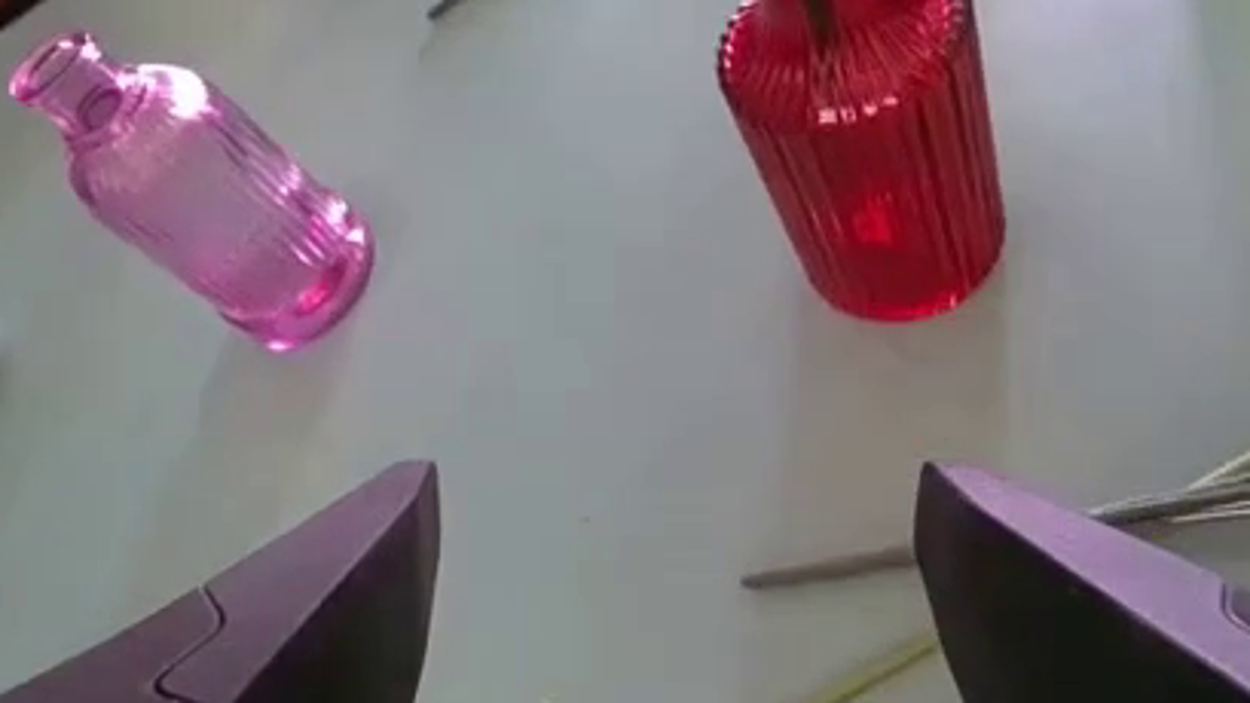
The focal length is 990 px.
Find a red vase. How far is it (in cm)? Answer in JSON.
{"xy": [848, 56], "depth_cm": 21.5}
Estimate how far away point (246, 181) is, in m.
0.341
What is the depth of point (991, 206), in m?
0.264
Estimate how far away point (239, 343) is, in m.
0.401
